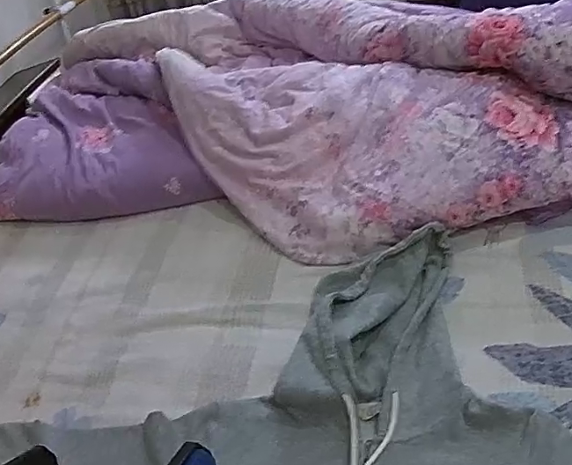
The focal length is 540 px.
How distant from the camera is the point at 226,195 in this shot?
1.003m

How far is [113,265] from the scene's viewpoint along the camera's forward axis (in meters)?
1.005

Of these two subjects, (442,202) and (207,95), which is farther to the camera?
(207,95)

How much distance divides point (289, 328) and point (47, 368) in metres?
0.428

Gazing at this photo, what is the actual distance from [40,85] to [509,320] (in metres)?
2.526

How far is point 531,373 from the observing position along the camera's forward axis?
24.14 inches

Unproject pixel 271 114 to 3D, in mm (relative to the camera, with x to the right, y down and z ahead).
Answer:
(-33, -218, 1003)

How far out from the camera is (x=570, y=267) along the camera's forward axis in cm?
72.9

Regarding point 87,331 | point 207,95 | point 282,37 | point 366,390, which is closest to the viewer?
point 366,390

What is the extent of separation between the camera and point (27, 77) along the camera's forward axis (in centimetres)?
253.4

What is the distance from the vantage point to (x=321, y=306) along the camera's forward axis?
0.718m

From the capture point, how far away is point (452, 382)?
60.5 centimetres

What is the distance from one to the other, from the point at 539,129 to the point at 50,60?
2.639 meters

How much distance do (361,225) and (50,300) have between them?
608 mm

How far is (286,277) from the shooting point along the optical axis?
859 mm

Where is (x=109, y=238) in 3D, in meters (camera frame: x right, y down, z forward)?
(-0.365, 0.004, 1.075)

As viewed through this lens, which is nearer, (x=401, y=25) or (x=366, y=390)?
(x=366, y=390)

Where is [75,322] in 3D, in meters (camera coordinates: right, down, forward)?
(-0.382, 0.145, 0.909)

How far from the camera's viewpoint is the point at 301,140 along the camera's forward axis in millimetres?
957

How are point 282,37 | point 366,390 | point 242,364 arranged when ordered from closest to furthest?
point 366,390, point 242,364, point 282,37

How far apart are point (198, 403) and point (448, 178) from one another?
48.7 centimetres

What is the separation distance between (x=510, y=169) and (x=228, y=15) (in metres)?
1.088

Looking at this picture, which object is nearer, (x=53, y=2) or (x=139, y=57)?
(x=139, y=57)
